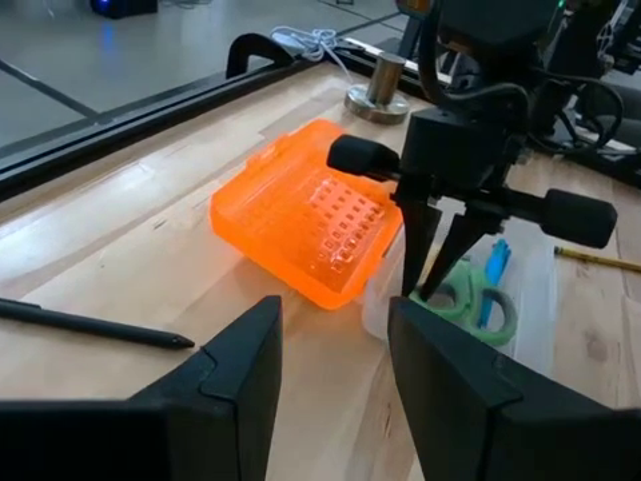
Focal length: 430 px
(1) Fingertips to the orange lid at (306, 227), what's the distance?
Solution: 0.285 metres
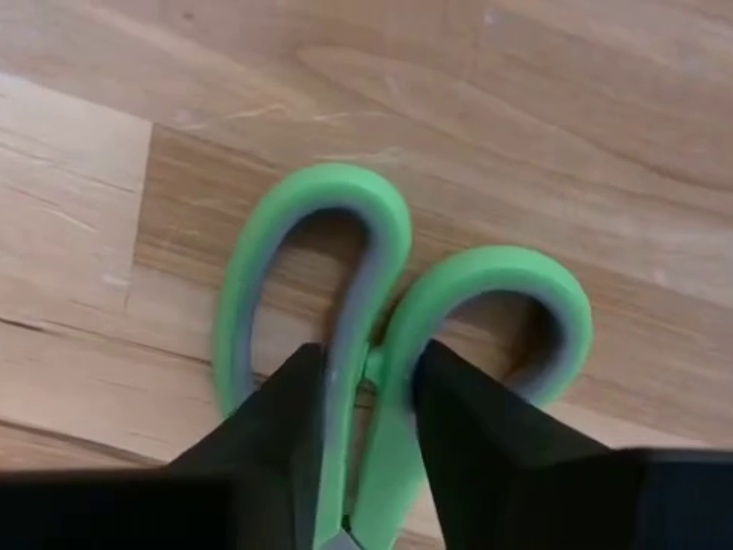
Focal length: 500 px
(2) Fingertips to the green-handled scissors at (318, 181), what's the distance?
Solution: 0.041 metres
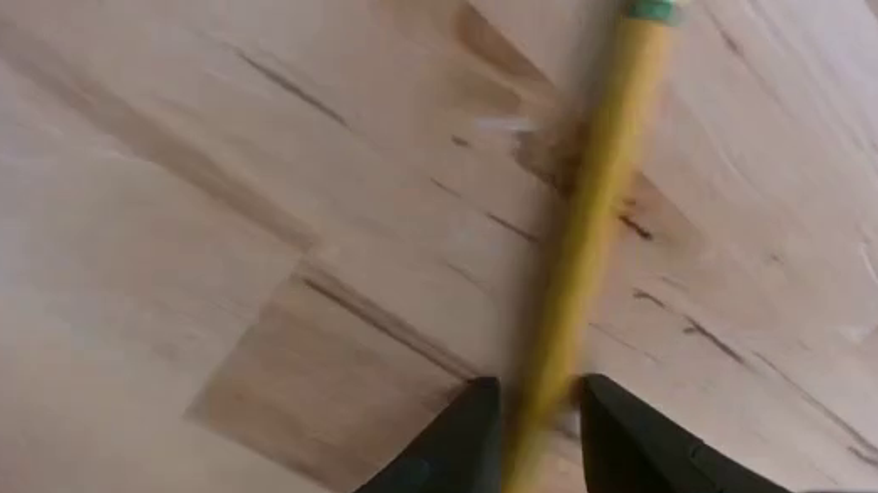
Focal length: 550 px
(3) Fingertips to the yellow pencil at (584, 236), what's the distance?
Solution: 0.034 metres
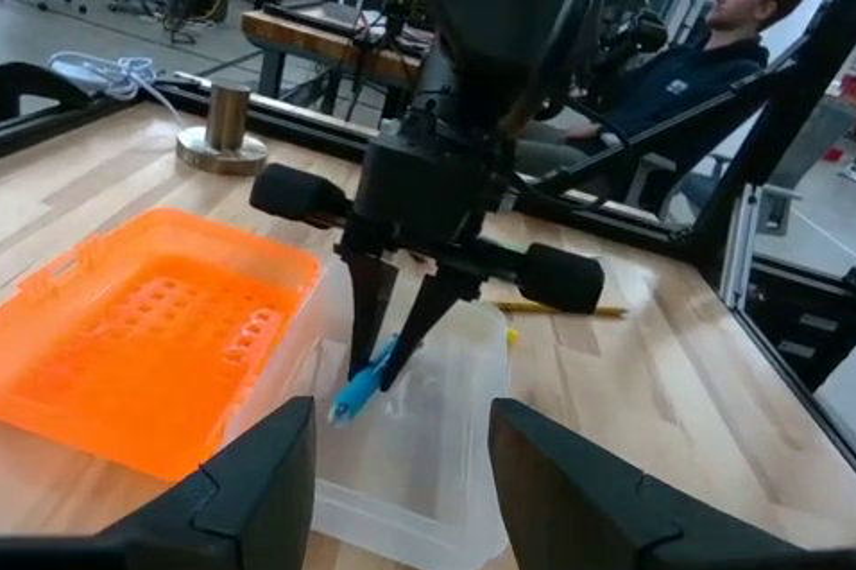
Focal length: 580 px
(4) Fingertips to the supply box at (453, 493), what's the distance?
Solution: 0.215 metres
